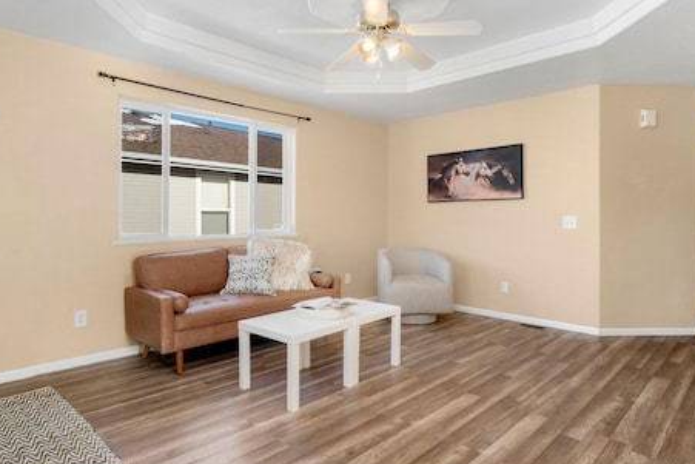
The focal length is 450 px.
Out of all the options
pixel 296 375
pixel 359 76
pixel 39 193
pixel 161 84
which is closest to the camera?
pixel 296 375

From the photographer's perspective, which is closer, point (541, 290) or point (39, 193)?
point (39, 193)

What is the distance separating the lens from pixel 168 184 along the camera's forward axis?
4111 millimetres

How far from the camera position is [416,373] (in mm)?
3371

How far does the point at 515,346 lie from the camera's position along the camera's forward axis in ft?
13.4

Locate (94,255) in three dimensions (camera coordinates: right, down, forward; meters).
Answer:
(-2.05, 0.18, 3.60)

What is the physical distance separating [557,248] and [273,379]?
3235 mm

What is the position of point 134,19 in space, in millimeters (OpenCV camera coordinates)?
(-1529, -1530, 3145)

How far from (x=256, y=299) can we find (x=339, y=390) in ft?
3.74

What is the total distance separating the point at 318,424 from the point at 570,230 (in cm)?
339

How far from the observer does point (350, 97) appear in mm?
4920

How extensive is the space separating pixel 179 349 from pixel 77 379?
734 mm

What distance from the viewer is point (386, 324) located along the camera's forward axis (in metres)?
4.79

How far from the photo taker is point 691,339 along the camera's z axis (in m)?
4.24

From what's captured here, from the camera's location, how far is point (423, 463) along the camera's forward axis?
2.18m

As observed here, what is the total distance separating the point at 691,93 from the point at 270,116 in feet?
13.8

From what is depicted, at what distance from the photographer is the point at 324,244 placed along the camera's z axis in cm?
537

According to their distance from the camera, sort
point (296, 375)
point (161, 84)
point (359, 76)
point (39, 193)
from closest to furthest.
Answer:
point (296, 375) → point (39, 193) → point (161, 84) → point (359, 76)

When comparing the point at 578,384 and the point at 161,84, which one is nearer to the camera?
the point at 578,384

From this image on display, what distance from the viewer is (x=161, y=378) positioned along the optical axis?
10.8ft

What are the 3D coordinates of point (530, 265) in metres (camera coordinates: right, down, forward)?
(2.01, 0.37, 4.90)

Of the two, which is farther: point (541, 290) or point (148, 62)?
point (541, 290)

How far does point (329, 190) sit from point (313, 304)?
2294 mm
